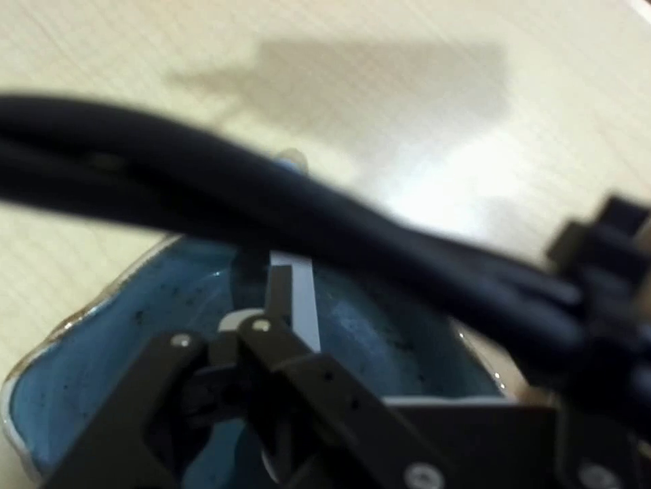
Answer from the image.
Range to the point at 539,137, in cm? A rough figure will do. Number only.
33

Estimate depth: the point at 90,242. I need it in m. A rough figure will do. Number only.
0.25

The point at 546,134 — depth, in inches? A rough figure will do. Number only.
13

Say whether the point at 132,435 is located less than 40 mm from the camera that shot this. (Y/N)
N

